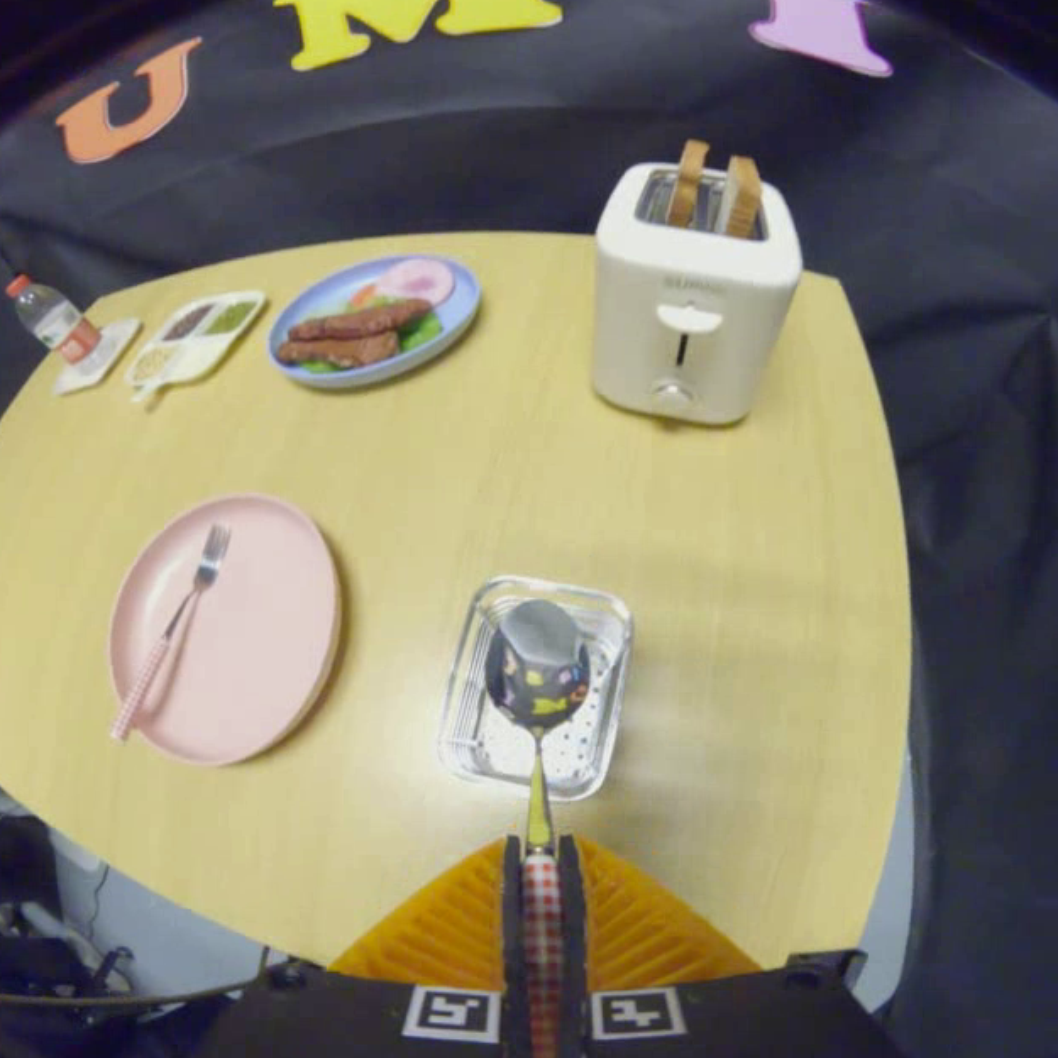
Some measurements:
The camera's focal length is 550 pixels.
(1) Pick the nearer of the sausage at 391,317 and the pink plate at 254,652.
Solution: pink plate
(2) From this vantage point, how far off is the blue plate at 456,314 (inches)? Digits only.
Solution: 16.8
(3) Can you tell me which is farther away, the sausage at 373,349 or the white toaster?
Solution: sausage
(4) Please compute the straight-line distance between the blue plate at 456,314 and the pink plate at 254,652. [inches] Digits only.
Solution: 14.8
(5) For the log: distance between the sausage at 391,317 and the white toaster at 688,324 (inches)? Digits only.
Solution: 10.7
